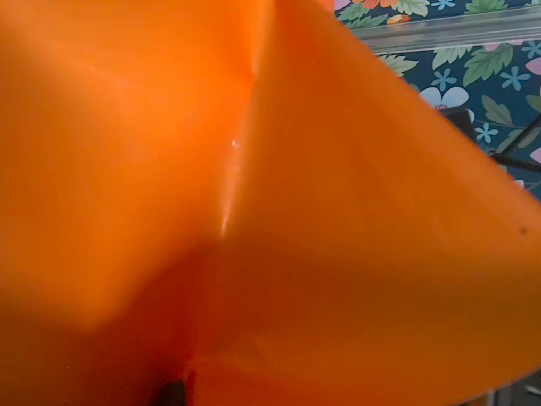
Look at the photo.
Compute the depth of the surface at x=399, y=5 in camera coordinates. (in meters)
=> Approximately 0.631 m.
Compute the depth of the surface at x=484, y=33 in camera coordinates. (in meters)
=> Approximately 0.653 m.
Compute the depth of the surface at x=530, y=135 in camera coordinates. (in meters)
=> Approximately 0.631 m.
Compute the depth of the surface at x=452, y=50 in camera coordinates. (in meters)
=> Approximately 0.677 m.
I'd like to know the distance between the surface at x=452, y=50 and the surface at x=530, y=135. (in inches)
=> Approximately 6.7 in.
